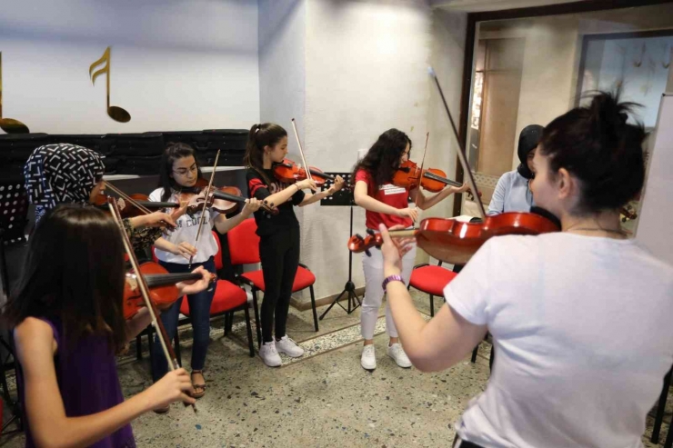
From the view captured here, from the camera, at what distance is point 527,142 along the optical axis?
96.1 inches

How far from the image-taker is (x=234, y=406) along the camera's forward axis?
9.15 feet

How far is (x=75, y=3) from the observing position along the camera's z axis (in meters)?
3.19

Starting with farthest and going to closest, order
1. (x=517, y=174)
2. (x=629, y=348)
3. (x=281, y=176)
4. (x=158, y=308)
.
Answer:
1. (x=281, y=176)
2. (x=517, y=174)
3. (x=158, y=308)
4. (x=629, y=348)

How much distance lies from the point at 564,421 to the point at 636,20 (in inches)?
134

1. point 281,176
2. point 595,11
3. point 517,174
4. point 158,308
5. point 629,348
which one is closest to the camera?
point 629,348

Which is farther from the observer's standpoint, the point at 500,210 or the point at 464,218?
the point at 464,218

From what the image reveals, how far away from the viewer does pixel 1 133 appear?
10.0 feet

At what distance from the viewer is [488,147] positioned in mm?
4391

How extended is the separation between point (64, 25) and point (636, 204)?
3867 mm

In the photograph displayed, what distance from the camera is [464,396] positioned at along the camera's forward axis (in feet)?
9.58

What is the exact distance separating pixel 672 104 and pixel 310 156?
226 centimetres

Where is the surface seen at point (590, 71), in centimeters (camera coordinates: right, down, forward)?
(186, -112, 368)

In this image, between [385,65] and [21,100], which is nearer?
[21,100]

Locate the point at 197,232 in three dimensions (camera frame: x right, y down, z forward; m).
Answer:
(-0.75, 0.04, 2.72)

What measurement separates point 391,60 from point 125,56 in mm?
1961

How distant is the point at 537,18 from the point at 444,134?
1.17m

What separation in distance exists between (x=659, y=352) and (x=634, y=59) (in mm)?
3176

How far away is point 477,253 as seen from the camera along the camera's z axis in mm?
979

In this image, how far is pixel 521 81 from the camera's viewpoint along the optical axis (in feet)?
13.4

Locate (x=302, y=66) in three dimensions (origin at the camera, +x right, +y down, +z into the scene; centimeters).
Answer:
(-24, -112, 358)

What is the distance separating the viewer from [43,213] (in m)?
2.08
